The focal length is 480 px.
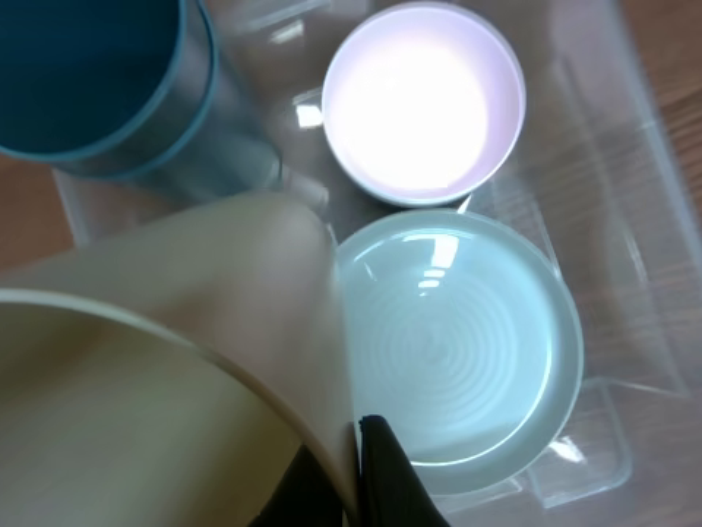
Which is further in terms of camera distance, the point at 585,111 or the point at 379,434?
the point at 585,111

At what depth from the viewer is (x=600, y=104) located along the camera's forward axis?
0.346 meters

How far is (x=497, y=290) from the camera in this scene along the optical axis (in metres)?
0.329

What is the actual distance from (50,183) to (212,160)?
0.231 metres

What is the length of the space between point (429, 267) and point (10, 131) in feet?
0.804

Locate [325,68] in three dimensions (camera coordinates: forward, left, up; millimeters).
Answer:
(361, 19, 148)

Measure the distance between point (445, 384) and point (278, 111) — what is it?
236mm

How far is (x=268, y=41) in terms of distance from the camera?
0.367 metres

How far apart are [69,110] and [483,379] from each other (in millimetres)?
292

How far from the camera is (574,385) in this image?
1.081 feet

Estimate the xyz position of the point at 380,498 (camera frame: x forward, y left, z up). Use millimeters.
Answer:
(62, -4, -31)

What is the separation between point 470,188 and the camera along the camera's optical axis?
28.2cm

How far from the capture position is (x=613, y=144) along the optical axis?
1.130 feet

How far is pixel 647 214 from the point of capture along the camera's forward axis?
34.0 cm

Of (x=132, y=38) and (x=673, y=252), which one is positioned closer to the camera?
(x=132, y=38)

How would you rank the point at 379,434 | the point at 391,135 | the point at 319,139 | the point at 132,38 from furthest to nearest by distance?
the point at 319,139, the point at 391,135, the point at 132,38, the point at 379,434

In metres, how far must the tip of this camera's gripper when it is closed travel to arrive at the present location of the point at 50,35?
0.214

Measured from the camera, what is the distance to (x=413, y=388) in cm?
33.3

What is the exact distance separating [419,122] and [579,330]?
0.580ft

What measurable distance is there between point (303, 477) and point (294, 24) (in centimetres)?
35.3

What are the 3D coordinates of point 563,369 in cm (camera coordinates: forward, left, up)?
(32.8, -14.8, -7.4)

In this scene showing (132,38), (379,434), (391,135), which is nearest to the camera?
(379,434)

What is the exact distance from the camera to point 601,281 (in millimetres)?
341

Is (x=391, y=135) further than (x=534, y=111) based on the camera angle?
No

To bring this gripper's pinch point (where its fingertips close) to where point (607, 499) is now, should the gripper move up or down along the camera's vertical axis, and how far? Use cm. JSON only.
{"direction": "down", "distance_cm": 13.5}

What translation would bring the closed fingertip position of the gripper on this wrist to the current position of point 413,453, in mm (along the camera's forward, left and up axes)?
(236, -43, -99)

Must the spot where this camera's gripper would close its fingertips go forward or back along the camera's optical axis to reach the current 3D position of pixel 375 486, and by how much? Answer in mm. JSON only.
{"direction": "back", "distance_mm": 31}
